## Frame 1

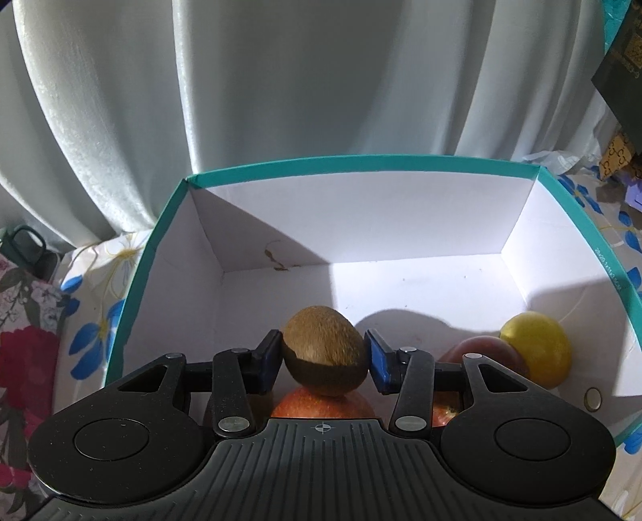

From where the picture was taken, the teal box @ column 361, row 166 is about 196 mm away.
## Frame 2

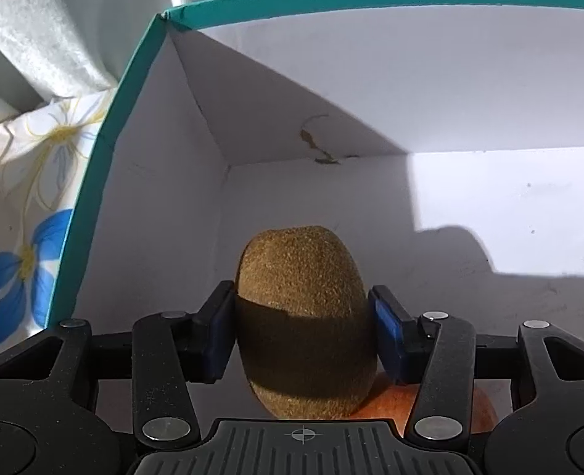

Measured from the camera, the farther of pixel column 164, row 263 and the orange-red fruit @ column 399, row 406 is pixel column 164, row 263.
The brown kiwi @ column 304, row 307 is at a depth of 124 mm.
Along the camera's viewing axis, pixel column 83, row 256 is 123 mm out.
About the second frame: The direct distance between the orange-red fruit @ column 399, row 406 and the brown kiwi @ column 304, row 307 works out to 41 mm.
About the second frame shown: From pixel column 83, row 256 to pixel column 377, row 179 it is 156 mm.
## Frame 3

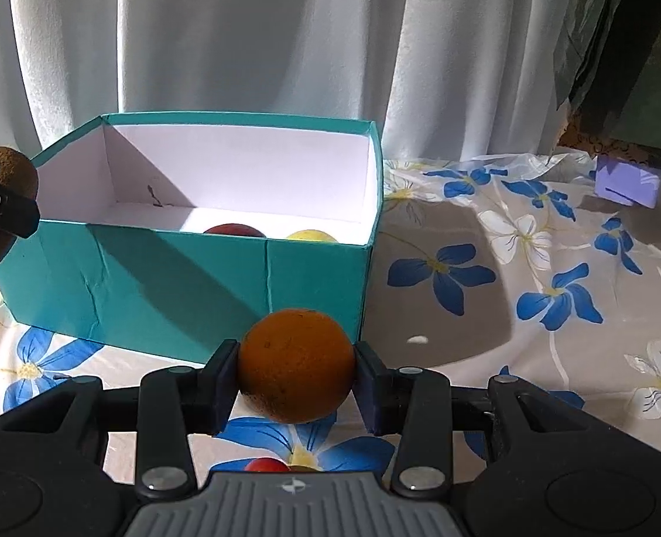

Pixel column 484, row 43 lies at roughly 471 mm from the camera.
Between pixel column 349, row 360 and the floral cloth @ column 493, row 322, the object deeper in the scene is the floral cloth @ column 493, row 322.
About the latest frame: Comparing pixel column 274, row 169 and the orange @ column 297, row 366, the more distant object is pixel column 274, row 169.
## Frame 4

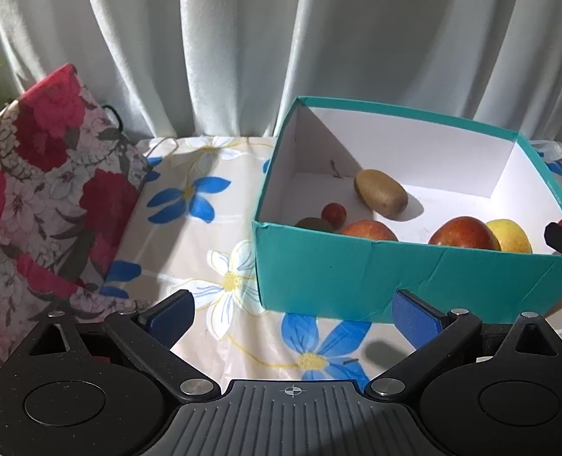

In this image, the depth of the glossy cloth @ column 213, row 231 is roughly 348 mm.
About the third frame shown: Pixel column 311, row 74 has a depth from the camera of 504 mm.
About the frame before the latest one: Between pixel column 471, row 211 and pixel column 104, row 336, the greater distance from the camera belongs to pixel column 471, row 211.
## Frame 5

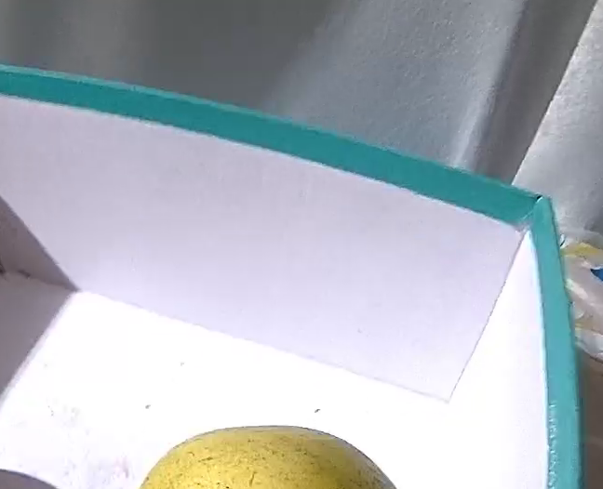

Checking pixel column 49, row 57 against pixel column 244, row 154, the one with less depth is pixel column 244, row 154.
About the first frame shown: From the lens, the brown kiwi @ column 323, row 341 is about 124 mm away.
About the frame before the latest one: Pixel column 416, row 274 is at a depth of 210 mm.
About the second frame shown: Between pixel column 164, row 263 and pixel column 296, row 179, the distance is 93 mm.
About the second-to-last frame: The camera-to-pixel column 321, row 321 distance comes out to 274 mm.
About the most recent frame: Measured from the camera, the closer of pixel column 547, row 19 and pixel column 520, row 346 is pixel column 520, row 346.
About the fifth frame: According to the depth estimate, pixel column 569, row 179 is 404 mm from the camera.
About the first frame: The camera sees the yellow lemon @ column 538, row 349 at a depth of 153 mm.
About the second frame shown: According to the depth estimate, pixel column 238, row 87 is 200 mm from the camera.
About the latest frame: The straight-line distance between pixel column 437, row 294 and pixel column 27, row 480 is 169 mm.
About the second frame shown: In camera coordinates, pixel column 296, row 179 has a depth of 242 mm.
